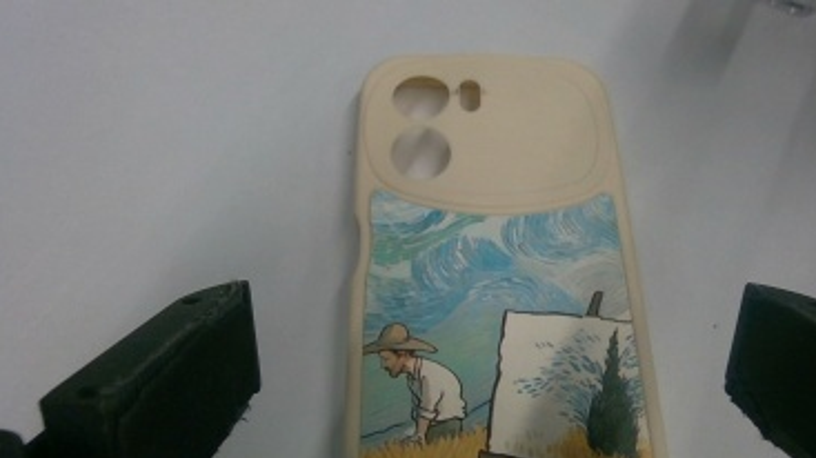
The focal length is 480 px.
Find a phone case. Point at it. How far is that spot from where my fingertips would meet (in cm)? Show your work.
Where the fingertips would meet: pixel (490, 299), depth ≈ 11.4 cm
Phone case: pixel (505, 441), depth ≈ 11.8 cm
Ahead = object depth − fingertip depth = 11.8 − 11.4 = 0.4 cm
Right of the fingertips ≈ 0.4 cm
Down from the fingertips ≈ 3.5 cm
Distance = √(ahead² + right² + down²) = √(0.4² + 0.4² + 3.5²) = 3.5 cm
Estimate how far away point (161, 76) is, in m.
0.17
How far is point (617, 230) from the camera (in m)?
0.14
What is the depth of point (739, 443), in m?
0.13
